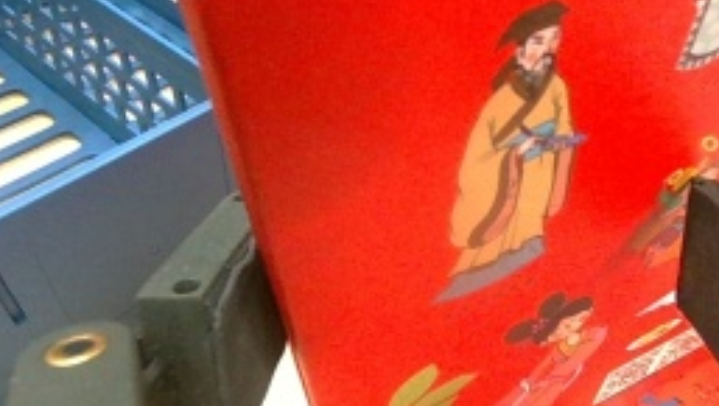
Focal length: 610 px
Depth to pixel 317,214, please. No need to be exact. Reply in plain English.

Looks like 7 centimetres.

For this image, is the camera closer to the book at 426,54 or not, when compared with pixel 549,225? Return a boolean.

true

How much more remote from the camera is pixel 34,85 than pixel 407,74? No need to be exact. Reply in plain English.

Around 28 centimetres deeper.

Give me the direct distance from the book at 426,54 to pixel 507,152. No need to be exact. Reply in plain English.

approx 2 centimetres

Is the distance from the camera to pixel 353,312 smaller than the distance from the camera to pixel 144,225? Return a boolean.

true

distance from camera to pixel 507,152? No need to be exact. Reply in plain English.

About 7 centimetres.

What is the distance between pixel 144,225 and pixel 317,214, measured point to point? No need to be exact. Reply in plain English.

15 centimetres or so.

